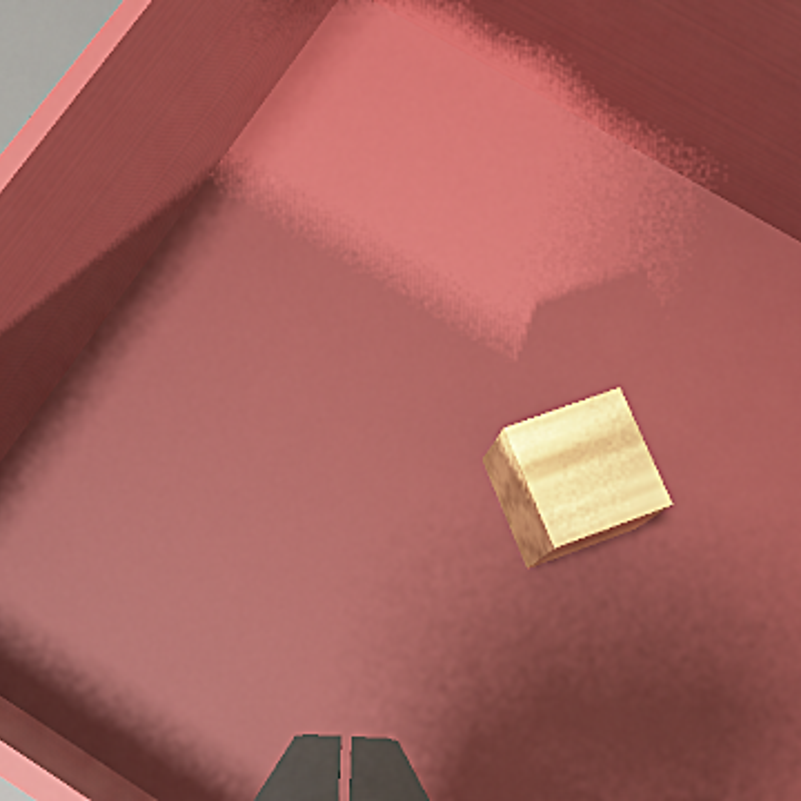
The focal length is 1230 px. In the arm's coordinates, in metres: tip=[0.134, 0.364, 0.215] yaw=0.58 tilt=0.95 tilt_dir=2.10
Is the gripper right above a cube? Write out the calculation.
Cube: at (575, 477)
Where the gripper would land if lowered vertically: (304, 761)
Offset right in the picture ≈ 0.050 m
Offset up in the picture ≈ 0.057 m
Picture right, in the arm's axes = (cos(yaw), sin(yaw)) = (cos(0.58), sin(0.58)) = (0.836, 0.548)
Picture up, in the arm's axes = (-sin(yaw), cos(yaw)) = (-0.548, 0.836)
Move = offset right * picture right + offset up * picture up = 0.050 * (0.836, 0.548) + 0.057 * (-0.548, 0.836) = (0.011, 0.075) m
Goal = tip + move = (0.134, 0.364) + (0.011, 0.075) = (0.145, 0.439) m
Length of the move = sqrt(0.011^2 + 0.075^2) = 0.076 m
Lined up (within 0.02 m)? 0.076 >= 0.02, so no
